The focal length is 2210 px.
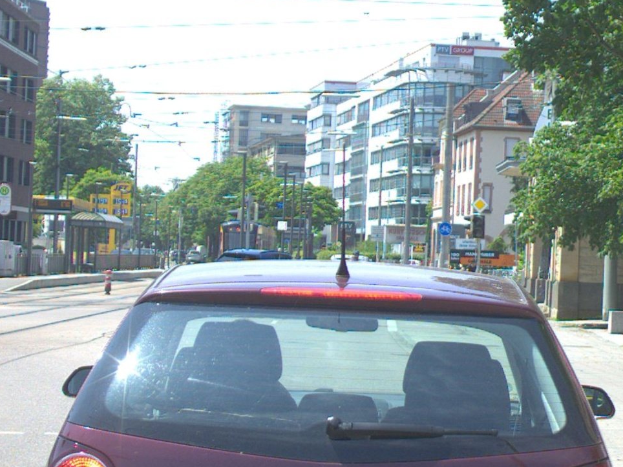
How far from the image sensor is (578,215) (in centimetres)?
5245

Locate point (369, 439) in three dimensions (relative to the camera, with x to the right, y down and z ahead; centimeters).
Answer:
(15, 53, 570)

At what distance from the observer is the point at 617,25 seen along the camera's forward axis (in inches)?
1178

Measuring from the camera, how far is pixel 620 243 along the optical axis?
179 ft

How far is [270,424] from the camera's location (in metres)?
5.76

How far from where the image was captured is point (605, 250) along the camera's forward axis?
194ft

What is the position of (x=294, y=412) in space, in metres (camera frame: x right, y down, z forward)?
(-0.05, 0.54, 6.70)

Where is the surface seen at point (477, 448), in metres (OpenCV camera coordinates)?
(0.44, 0.57, 5.90)

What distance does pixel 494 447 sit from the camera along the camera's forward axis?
583 centimetres

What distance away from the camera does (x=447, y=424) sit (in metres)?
5.77

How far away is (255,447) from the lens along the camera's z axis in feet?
18.4

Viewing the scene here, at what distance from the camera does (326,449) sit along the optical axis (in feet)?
17.7
